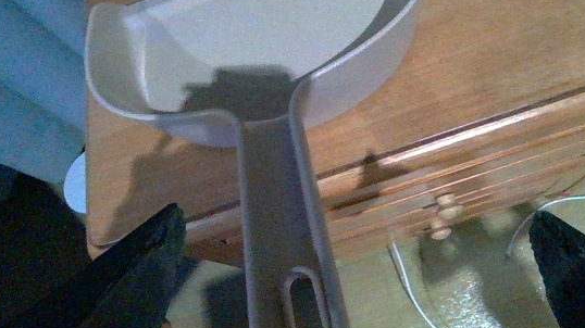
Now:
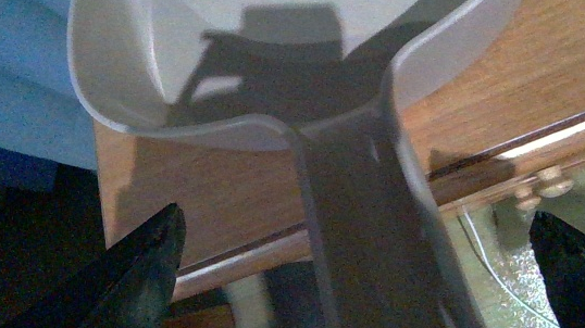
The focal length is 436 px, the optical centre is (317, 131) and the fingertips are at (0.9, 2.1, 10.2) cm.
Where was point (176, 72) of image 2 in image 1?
[159, 84]
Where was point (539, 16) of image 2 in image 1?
[414, 72]
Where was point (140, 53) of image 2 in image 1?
[134, 67]
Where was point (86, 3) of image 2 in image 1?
[99, 28]
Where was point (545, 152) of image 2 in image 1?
[412, 160]
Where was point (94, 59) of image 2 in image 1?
[102, 66]
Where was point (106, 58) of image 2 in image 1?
[110, 66]
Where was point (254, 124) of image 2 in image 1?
[214, 115]
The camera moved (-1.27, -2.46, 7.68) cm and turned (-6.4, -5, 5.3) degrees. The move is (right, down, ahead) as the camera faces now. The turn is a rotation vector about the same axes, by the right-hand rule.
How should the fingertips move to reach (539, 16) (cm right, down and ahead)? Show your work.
In image 1: (414, 72)
Lens distortion: small
With the camera's turn undone = (414, 72) rotated by (6.4, 5, -5.3) degrees = (449, 8)
Parallax in x = 449 - 539 = -90 px
Pixels from centre = 449 - 317 = 132 px
Depth = (focal length * move right - pixels from centre * move ahead) / parallax = (436 * (-1.27) - 132 * 7.68) / (-90) = (-553.72 - 1013.76) / (-90) = -1567.48 / (-90) = 17.4 cm
Right of the camera = (x - centre x) * depth / focal length = (539 - 317) * 17.4 / 436 = 8.9 cm
Down from the camera = (y - centre y) * depth / focal length = (16 - 131) * 17.4 / 436 = -4.6 cm
From the fingertips = (right, down, depth) - fingertips = (8.9, -4.6, 17.4) - (0.9, 2.1, 10.2) = (8.0, -6.7, 7.2) cm
Between the fingers? no
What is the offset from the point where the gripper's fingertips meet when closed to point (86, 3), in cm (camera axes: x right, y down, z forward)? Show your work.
In image 1: (99, 28)
Lens distortion: small
With the camera's turn undone = (99, 28) rotated by (6.4, 5, -5.3) degrees = (128, -1)
Parallax in x = 128 - 86 = 42 px
Pixels from centre = 128 - 317 = -189 px
Depth = (focal length * move right - pixels from centre * move ahead) / parallax = (436 * (-1.27) - (-189) * 7.68) / 42 = (-553.72 - (-1451.52)) / 42 = 897.8 / 42 = 21.4 cm
Right of the camera = (x - centre x) * depth / focal length = (86 - 317) * 21.4 / 436 = -11.3 cm
Down from the camera = (y - centre y) * depth / focal length = (3 - 131) * 21.4 / 436 = -6.3 cm
From the fingertips = (right, down, depth) - fingertips = (-11.3, -6.3, 21.4) - (0.9, 2.1, 10.2) = (-12.2, -8.4, 11.2) cm
Between the fingers? no
